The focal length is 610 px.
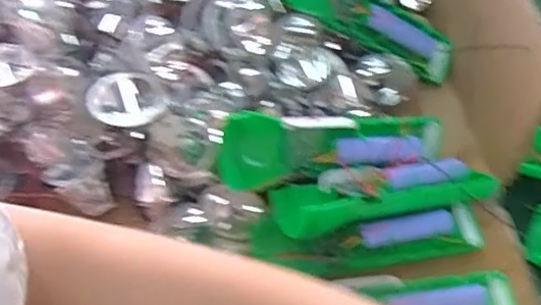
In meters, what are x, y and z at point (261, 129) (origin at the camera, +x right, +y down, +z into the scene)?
(-0.005, -0.015, 0.399)

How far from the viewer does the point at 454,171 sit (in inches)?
16.98

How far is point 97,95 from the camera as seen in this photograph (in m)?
0.40

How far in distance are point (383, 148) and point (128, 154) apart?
0.559 ft

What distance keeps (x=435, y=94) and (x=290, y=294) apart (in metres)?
0.31

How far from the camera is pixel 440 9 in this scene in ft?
1.76

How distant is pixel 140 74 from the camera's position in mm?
414

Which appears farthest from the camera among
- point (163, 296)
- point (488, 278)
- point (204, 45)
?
point (204, 45)

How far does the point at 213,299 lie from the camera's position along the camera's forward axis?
263 mm

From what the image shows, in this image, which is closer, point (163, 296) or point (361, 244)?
point (163, 296)

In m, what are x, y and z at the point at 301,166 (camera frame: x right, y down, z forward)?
(0.021, 0.010, 0.410)

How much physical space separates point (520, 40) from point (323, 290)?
9.68 inches

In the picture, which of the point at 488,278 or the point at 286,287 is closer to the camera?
the point at 286,287

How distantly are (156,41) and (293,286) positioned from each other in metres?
0.20

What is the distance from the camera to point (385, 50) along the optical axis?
500mm

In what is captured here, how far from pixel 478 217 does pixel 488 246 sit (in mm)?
23

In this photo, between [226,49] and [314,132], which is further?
[226,49]

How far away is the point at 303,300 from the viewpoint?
27.8cm

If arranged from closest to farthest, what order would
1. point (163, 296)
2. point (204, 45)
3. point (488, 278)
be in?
point (163, 296)
point (488, 278)
point (204, 45)

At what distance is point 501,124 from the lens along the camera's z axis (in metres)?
0.43

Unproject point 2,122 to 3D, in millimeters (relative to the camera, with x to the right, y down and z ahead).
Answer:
(-167, -17, 423)

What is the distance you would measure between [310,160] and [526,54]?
16.7 cm

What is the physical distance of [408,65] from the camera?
51.0 centimetres
